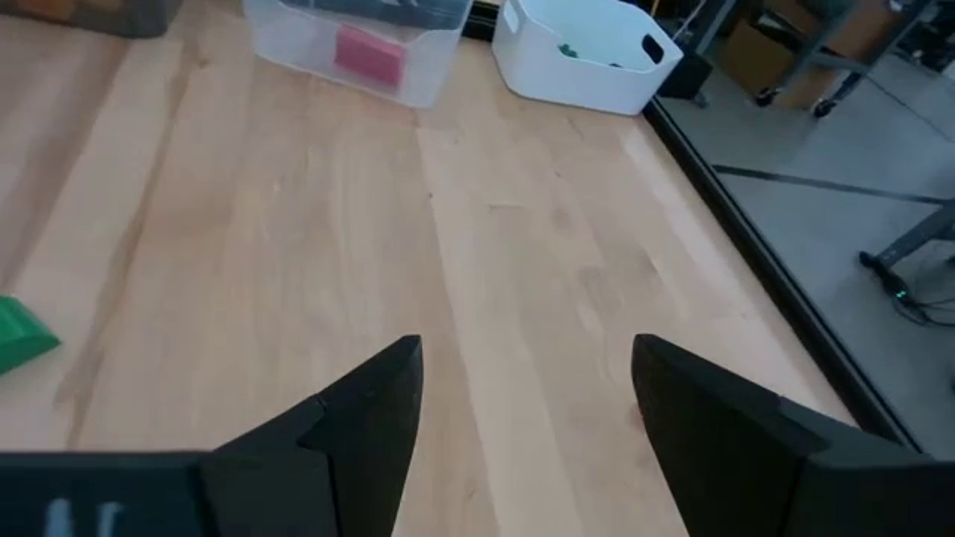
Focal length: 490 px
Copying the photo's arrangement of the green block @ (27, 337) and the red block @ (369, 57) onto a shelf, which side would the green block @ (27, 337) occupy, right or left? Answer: left
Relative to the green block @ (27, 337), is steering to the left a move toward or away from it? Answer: toward
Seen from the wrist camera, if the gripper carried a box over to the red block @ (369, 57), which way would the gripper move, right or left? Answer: left
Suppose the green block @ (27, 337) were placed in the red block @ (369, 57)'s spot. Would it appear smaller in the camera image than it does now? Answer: yes
